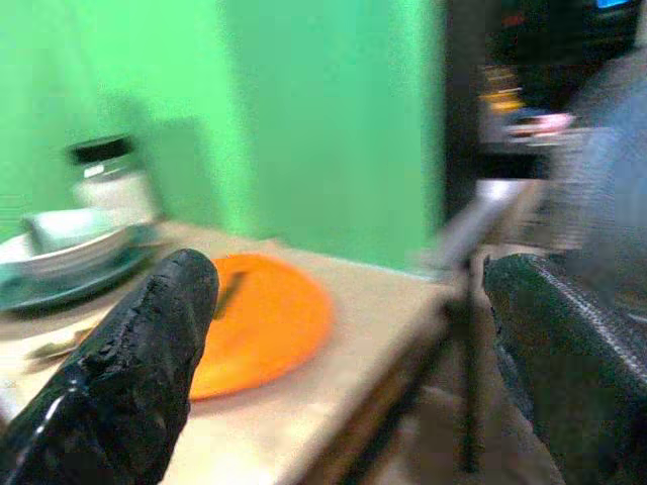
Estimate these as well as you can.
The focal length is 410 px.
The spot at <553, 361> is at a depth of 2.9 in.
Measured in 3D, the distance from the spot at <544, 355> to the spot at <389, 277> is 14.5 in.
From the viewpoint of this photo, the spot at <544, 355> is 3.0 in away.
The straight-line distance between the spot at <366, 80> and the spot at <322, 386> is 11.0 in.
